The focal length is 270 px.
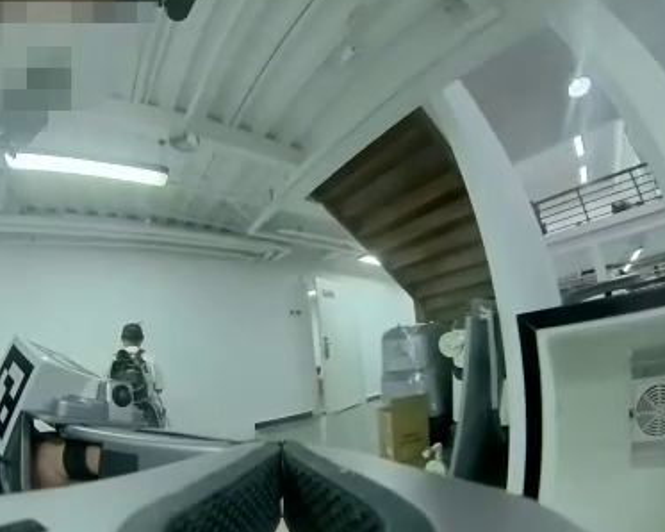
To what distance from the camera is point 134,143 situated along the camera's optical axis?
1778 mm

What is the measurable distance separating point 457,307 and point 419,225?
1.205 meters

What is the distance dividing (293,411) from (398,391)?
163.9 centimetres

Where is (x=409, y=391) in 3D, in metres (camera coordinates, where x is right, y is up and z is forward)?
(0.731, -1.113, 2.294)

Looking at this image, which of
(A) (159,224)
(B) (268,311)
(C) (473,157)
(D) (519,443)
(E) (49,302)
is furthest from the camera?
(B) (268,311)

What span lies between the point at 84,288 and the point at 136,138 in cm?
167.7

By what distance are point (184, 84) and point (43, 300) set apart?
247.3cm

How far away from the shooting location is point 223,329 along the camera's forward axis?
3.007 meters

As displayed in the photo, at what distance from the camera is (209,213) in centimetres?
295.5

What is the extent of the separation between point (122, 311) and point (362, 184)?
2794mm

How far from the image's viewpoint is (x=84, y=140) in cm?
153.1

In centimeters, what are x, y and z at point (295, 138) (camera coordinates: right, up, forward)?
(-28.6, 108.4, 222.9)

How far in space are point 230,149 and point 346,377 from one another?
3412 millimetres

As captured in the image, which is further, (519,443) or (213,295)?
(213,295)

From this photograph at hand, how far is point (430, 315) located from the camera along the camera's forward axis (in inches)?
133.64

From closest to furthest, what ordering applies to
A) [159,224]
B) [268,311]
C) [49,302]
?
1. [49,302]
2. [159,224]
3. [268,311]

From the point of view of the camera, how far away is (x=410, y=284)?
3332mm

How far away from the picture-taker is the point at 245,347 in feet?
10.212

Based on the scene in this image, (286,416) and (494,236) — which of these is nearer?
(494,236)

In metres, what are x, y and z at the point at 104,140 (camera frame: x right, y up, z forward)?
(-1.710, 1.083, 1.620)

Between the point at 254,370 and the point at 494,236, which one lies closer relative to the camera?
the point at 494,236

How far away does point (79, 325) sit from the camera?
6.445 ft

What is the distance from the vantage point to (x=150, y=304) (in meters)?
2.540
